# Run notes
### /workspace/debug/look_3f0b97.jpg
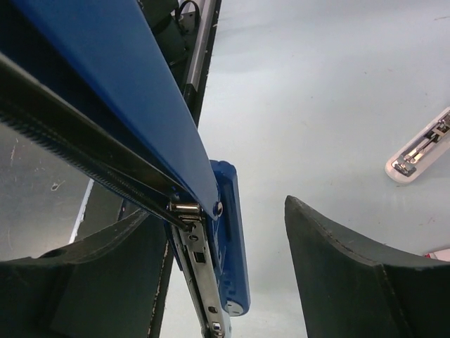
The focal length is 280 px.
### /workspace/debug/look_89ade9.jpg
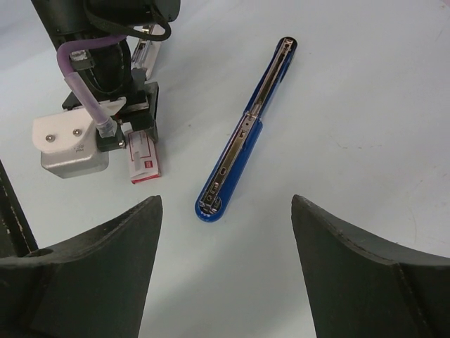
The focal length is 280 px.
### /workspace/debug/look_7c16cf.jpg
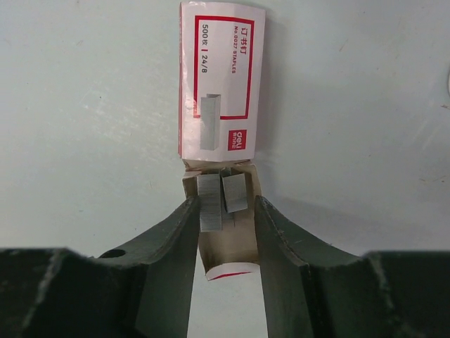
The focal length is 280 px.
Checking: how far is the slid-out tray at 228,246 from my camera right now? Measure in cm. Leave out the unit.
16.7
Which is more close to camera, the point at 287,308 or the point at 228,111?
point at 287,308
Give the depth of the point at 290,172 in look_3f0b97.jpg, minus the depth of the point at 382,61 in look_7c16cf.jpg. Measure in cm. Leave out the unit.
17.6
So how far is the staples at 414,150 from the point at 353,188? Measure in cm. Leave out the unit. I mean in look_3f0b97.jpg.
6.5
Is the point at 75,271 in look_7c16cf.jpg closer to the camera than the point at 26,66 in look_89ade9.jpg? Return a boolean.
true
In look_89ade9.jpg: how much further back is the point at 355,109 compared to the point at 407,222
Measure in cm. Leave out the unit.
5.9
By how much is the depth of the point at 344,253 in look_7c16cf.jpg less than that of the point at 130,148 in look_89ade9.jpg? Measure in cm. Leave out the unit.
29.5
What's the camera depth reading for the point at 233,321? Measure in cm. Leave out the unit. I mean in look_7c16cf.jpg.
19.4
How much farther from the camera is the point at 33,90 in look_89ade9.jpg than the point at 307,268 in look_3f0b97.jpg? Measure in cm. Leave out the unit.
32.4
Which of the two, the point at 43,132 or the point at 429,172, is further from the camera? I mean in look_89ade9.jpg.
point at 429,172
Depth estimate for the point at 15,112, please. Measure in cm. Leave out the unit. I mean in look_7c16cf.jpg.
15.0
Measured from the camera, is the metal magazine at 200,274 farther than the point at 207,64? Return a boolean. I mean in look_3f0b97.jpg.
false
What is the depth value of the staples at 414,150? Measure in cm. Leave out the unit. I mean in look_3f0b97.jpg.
25.9
